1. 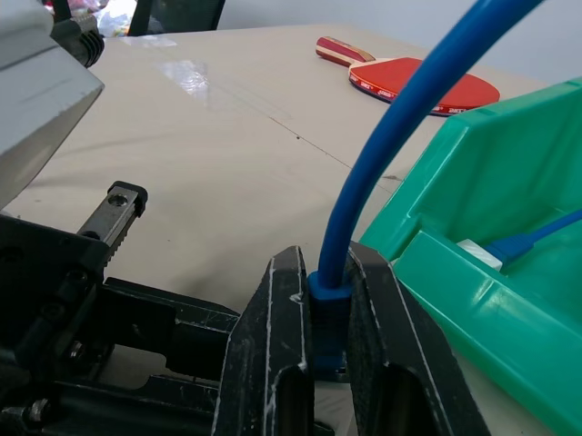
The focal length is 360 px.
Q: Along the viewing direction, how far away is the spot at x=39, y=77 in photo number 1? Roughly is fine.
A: About 0.08 meters from the camera.
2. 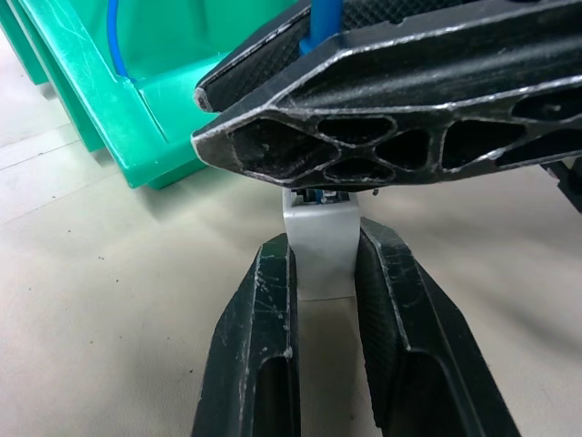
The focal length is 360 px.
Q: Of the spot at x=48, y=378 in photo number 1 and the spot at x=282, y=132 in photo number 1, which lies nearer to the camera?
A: That's the spot at x=48, y=378 in photo number 1.
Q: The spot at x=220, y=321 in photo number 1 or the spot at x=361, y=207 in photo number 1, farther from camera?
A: The more distant is the spot at x=220, y=321 in photo number 1.
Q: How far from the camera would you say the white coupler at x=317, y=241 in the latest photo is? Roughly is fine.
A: Somewhere near 0.09 meters.
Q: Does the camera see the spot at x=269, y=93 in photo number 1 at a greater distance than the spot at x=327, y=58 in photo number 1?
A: No.
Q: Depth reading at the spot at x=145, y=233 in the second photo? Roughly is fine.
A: Estimated at 0.12 meters.
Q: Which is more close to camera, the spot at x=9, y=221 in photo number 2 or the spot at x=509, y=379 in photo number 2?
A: the spot at x=509, y=379 in photo number 2
